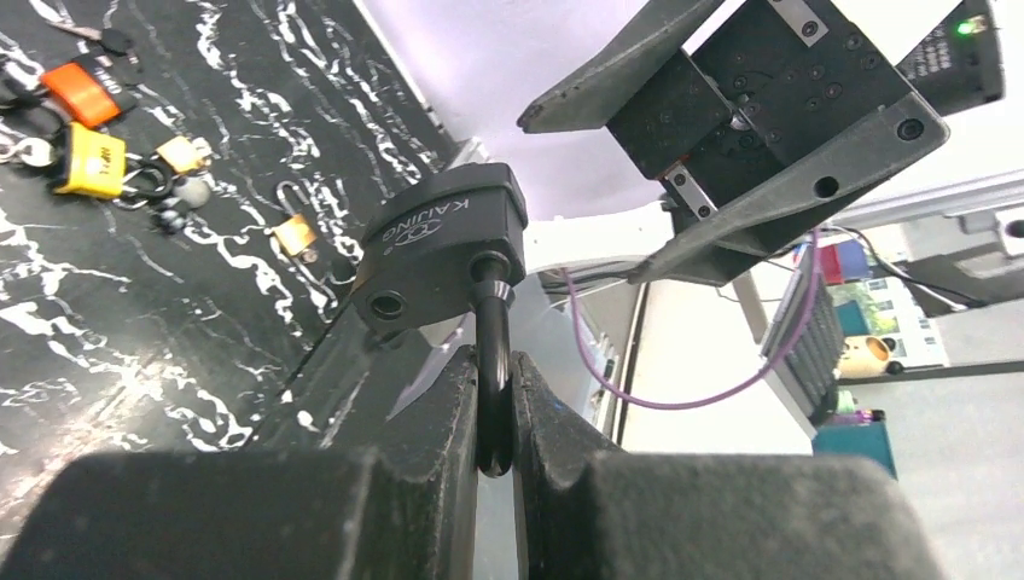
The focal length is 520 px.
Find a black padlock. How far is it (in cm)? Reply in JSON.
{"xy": [449, 226], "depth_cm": 15.8}
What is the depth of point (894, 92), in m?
0.196
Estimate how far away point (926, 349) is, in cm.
253.6
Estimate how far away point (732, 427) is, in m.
2.534
